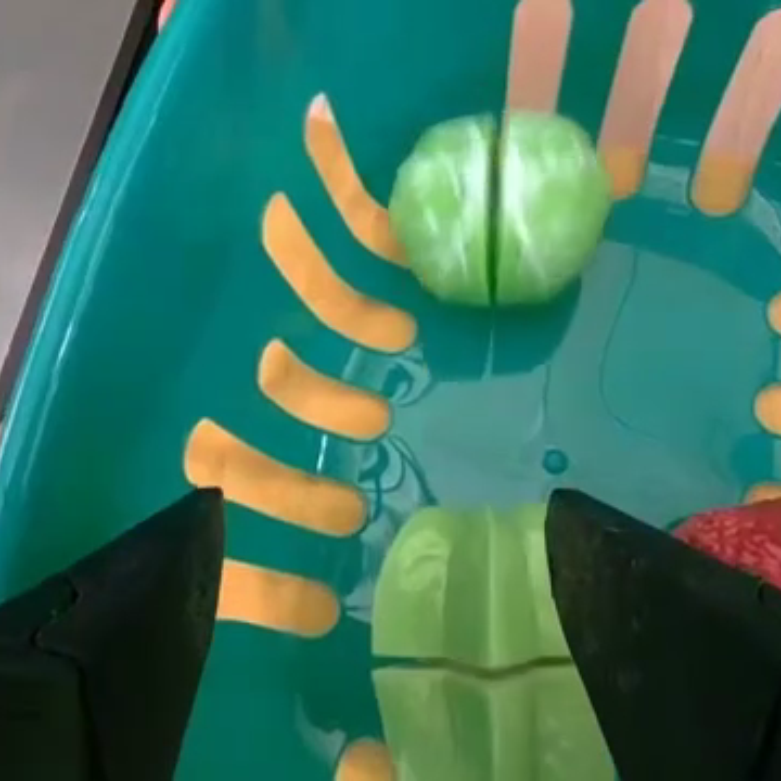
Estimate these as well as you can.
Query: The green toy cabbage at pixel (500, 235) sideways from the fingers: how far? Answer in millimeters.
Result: 29 to the right
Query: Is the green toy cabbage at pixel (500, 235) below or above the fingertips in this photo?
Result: above
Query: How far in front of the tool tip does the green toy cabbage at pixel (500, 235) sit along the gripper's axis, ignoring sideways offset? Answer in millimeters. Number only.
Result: 65
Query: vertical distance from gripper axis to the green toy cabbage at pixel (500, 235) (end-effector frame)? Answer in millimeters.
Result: 36 up
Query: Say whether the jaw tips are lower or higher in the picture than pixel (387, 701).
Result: higher
